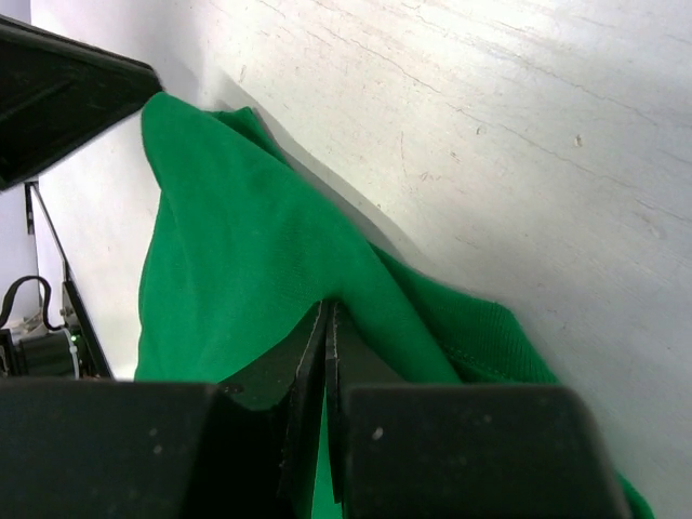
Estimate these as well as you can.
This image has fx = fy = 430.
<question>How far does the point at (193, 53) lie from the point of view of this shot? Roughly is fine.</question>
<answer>9 inches</answer>
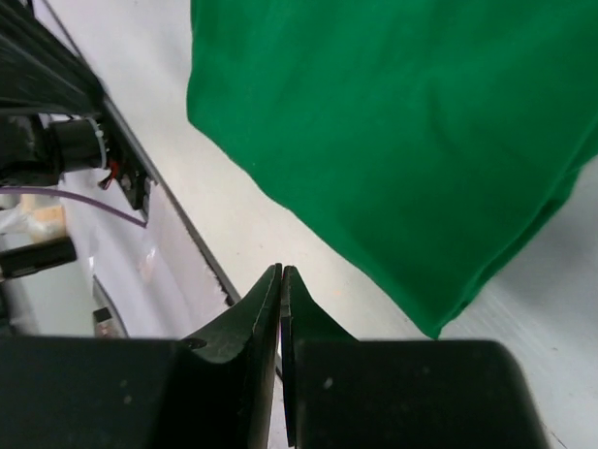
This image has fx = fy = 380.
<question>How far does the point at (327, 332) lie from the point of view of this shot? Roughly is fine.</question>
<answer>3 inches</answer>
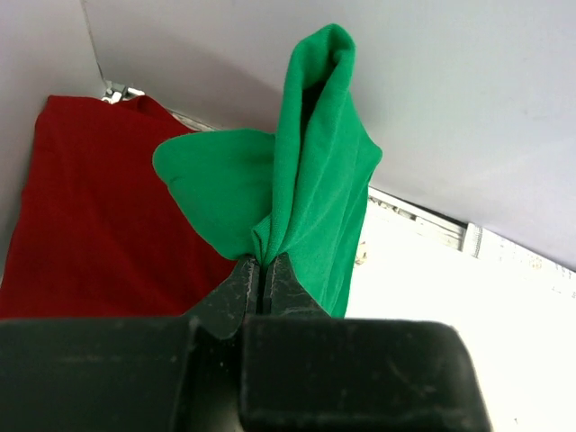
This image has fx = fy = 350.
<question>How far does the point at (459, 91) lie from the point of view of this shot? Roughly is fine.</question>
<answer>10 inches</answer>
